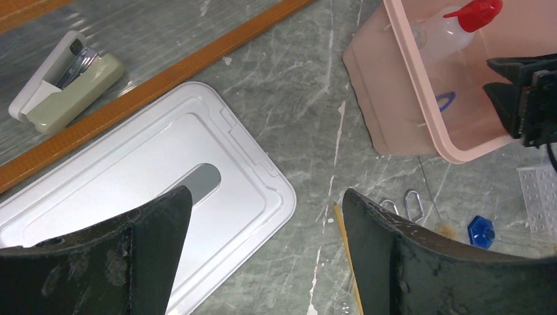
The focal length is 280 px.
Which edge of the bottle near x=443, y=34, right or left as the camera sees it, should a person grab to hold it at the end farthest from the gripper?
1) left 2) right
2
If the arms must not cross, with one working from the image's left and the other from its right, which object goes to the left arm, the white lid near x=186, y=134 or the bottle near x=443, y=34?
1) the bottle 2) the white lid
2
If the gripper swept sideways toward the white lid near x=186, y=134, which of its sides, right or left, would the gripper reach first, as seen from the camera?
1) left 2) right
2
